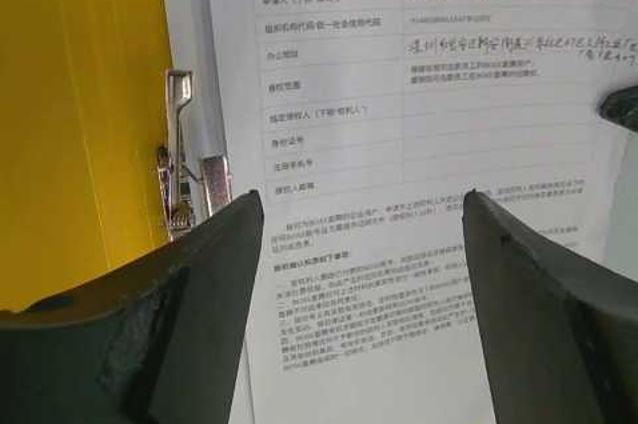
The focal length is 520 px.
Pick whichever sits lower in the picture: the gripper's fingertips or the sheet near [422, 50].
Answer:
the gripper's fingertips
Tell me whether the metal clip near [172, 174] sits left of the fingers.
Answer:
yep
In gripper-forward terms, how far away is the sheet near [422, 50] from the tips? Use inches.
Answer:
4.5 inches
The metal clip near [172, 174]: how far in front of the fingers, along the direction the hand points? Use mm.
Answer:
47 millimeters
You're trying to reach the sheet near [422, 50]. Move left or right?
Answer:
right
